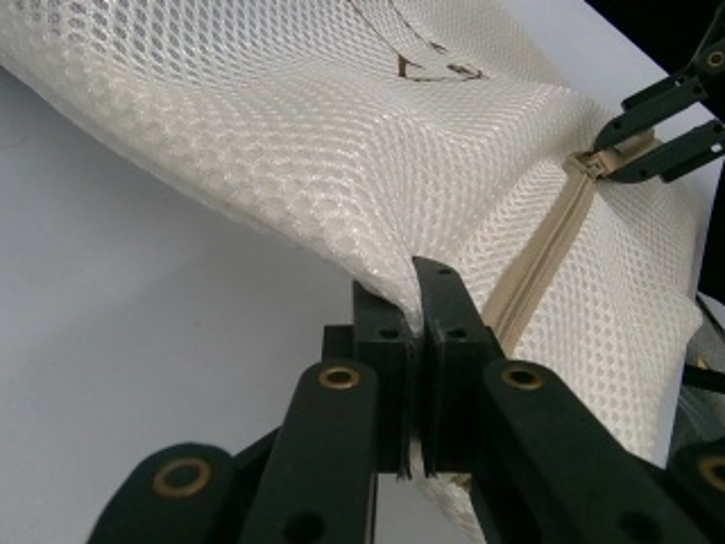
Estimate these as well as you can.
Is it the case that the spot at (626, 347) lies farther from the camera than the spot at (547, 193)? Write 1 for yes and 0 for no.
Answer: 0
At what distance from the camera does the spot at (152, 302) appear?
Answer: 5.2 inches
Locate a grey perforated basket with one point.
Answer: I don't see a grey perforated basket.
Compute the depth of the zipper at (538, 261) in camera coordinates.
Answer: 5.9 inches
